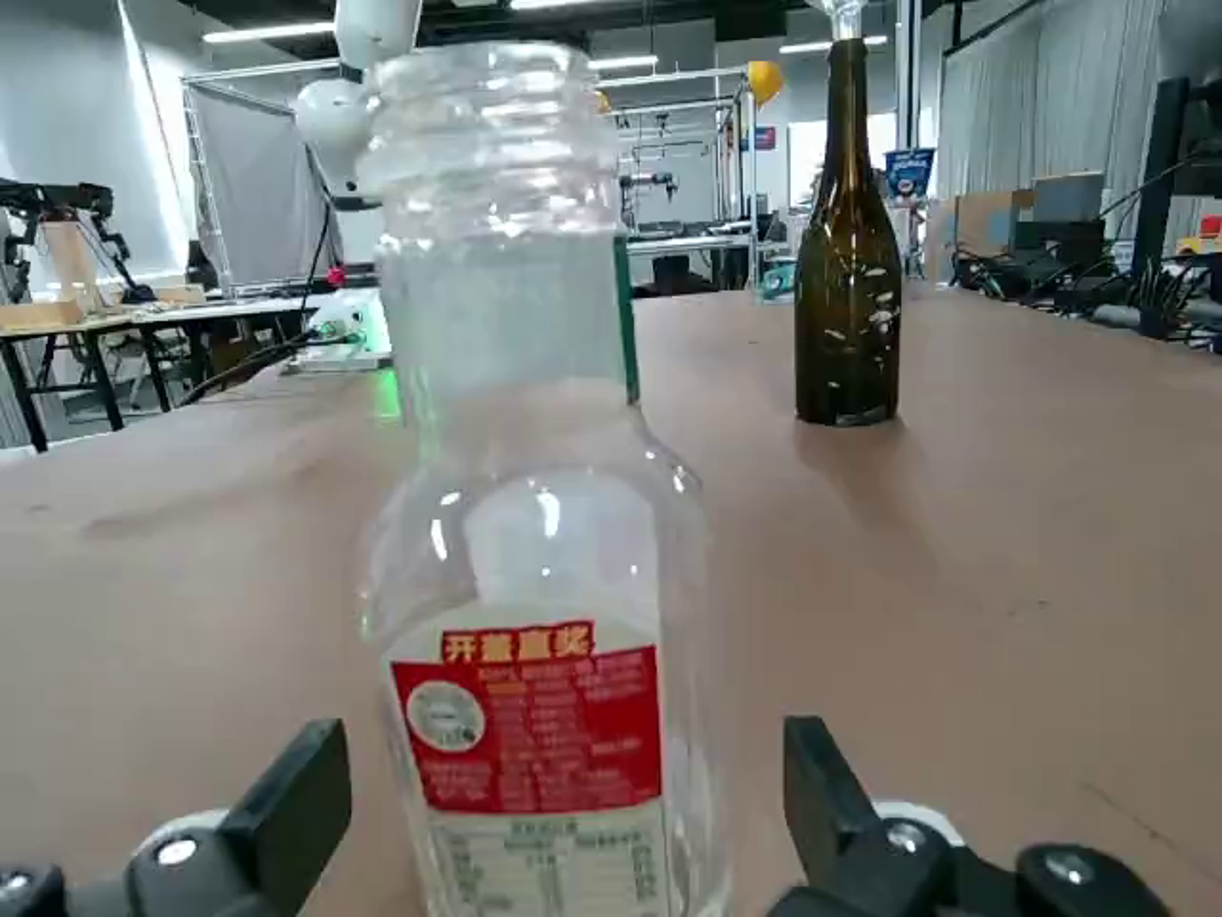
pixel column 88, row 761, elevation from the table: 0.0 inches
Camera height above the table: 6.9 inches
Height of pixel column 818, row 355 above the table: 2.2 inches
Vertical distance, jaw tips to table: 3.0 inches
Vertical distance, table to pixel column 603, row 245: 6.7 inches
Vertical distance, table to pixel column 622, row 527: 5.1 inches
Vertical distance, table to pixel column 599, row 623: 4.6 inches
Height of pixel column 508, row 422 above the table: 5.8 inches
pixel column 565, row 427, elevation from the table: 5.7 inches
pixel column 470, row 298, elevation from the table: 6.5 inches
